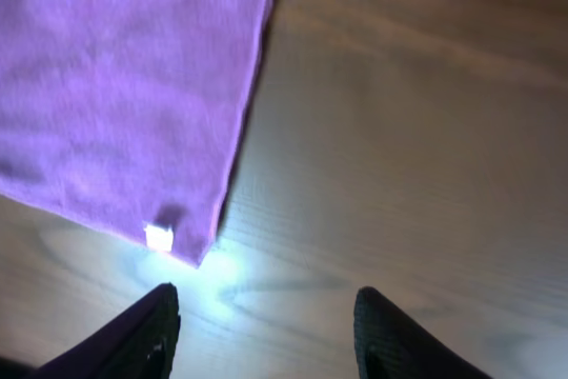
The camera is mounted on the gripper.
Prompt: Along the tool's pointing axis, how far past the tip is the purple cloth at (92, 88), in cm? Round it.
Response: Approx. 21 cm.

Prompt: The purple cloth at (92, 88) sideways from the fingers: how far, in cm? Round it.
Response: About 14 cm to the left.

